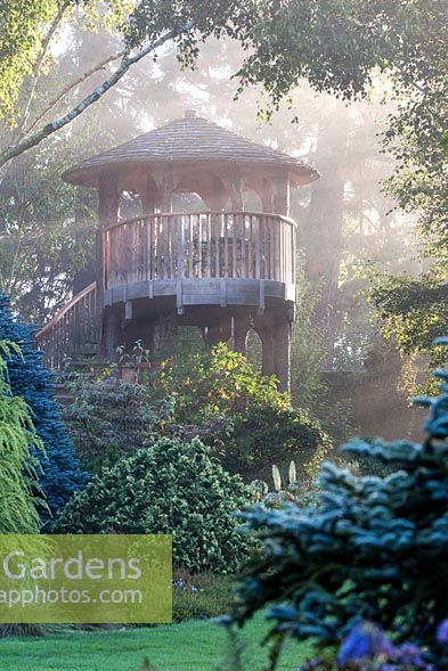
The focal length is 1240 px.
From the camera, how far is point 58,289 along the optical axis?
42.9 metres

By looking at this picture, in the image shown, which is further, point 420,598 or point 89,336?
point 89,336

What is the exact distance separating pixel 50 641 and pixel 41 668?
1783 mm

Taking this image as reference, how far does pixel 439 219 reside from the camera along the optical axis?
982 inches

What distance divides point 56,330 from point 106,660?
17.1m

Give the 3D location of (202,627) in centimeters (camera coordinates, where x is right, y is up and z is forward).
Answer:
(-21, -284, 1207)

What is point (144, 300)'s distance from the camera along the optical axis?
2422 centimetres

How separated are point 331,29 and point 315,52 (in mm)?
532

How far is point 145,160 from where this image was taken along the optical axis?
2531 centimetres

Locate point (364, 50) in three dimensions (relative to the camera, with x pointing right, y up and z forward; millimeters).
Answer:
(2618, 5322, 23420)

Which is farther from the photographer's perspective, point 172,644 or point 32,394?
point 32,394

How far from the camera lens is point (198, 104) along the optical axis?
189ft

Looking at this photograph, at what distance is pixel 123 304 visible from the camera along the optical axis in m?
24.6

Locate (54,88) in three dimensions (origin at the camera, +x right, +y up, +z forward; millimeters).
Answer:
(-5836, 8495, 42864)

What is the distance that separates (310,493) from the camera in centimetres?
1771

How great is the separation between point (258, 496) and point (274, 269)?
7488 mm

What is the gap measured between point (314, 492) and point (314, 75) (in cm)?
946

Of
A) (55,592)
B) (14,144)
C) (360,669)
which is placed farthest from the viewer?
(14,144)

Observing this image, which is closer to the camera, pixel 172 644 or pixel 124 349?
pixel 172 644

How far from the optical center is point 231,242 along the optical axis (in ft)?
77.5

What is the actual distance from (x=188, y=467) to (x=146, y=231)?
33.2 feet

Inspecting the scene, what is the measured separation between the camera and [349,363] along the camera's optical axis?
46.7m

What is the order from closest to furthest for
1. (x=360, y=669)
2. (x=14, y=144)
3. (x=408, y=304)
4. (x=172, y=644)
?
(x=360, y=669), (x=172, y=644), (x=408, y=304), (x=14, y=144)
